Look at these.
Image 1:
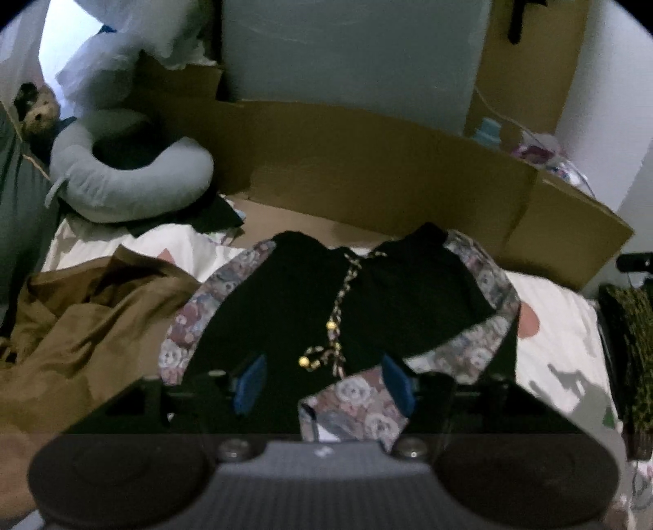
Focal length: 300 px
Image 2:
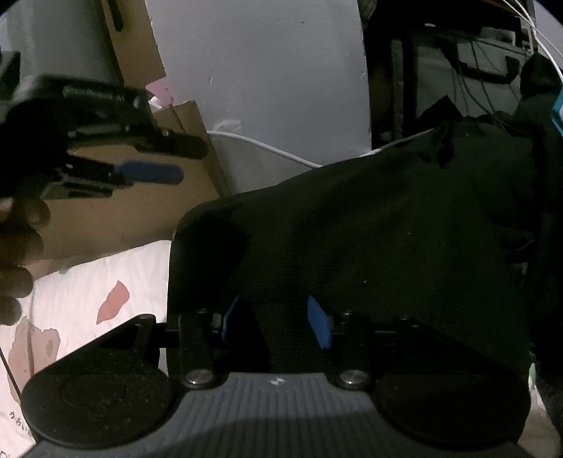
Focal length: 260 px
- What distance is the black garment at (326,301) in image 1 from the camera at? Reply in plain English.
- The black garment at (326,301) in image 1 appears at a camera distance of 37.8 centimetres.
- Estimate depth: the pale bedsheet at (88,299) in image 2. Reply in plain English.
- The pale bedsheet at (88,299) in image 2 appears at a camera distance of 34.8 centimetres.
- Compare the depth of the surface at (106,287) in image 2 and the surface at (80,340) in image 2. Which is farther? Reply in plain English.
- Measured from the camera, the farther of the surface at (106,287) in image 2 and the surface at (80,340) in image 2 is the surface at (106,287) in image 2.
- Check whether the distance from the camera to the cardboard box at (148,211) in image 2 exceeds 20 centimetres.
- yes
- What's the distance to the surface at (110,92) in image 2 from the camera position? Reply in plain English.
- The estimated depth of the surface at (110,92) in image 2 from the camera is 9.7 centimetres.
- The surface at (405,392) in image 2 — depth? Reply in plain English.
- The surface at (405,392) in image 2 appears at a camera distance of 4.7 centimetres.
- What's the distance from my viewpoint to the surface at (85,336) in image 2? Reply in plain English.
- Judging by eye, the surface at (85,336) in image 2 is 29.2 centimetres from the camera.
